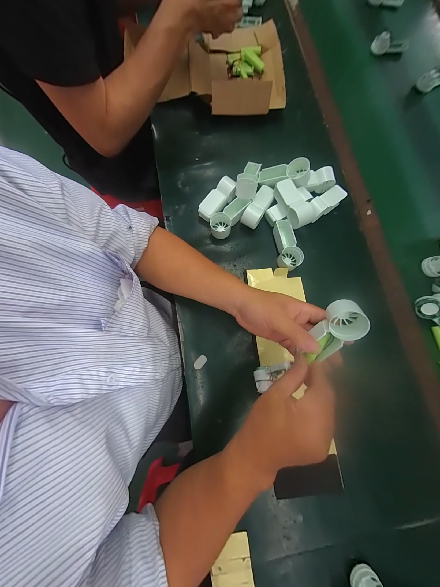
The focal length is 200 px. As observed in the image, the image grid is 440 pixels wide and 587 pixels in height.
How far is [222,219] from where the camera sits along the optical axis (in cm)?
39.5

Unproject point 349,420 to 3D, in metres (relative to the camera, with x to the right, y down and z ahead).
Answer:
(0.264, 0.259, 0.407)

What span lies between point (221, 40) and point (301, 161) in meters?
0.434

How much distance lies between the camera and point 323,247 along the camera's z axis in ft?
1.321

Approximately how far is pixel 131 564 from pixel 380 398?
46.5 cm

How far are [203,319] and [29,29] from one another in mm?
440

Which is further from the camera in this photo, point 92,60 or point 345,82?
point 345,82

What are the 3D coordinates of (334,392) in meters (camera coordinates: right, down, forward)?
(0.258, 0.223, 0.446)

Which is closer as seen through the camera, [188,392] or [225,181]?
[188,392]

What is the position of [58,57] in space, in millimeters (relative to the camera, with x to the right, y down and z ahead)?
(-216, -317, 267)

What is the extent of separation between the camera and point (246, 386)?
356 mm

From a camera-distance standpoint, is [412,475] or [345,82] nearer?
[412,475]

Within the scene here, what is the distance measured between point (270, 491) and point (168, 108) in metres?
0.790

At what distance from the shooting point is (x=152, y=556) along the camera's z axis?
0.222 metres

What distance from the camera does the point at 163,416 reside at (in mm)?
344

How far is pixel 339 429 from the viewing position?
0.402m

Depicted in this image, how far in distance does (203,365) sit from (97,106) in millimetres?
468

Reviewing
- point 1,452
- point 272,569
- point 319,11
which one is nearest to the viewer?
point 1,452

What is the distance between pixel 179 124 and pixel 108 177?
21.1 cm

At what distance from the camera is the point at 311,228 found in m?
0.399

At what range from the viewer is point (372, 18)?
0.604 metres

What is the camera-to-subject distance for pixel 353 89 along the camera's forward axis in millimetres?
640

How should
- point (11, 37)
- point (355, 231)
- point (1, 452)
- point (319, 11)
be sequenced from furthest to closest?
1. point (319, 11)
2. point (355, 231)
3. point (11, 37)
4. point (1, 452)
